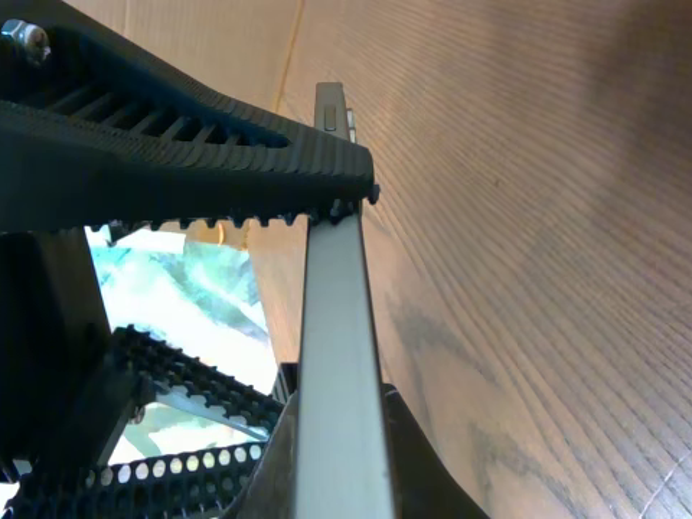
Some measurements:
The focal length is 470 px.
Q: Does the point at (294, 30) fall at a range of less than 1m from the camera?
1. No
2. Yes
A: 2
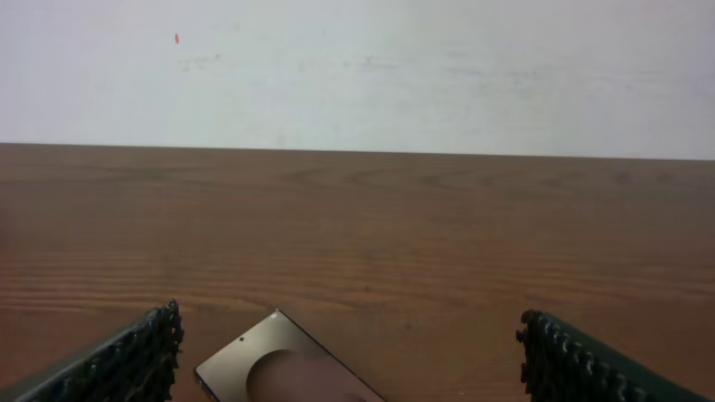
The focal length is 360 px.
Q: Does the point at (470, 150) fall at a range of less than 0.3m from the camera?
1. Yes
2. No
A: 2
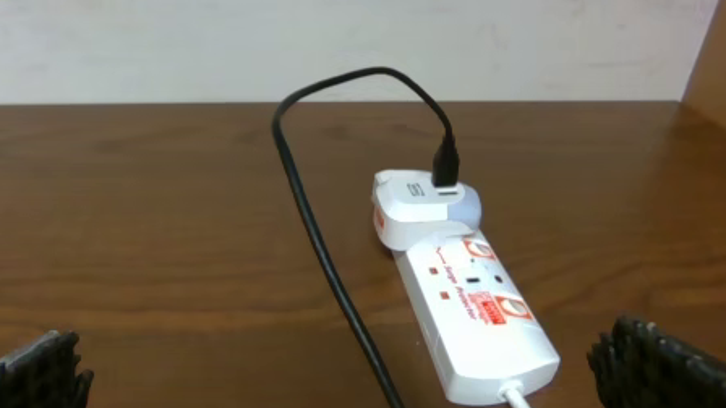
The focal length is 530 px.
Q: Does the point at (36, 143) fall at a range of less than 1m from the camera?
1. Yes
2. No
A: 1
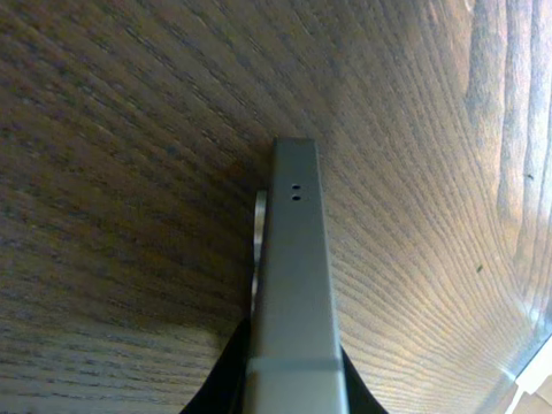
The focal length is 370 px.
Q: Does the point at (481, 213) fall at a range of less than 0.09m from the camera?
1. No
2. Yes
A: 1
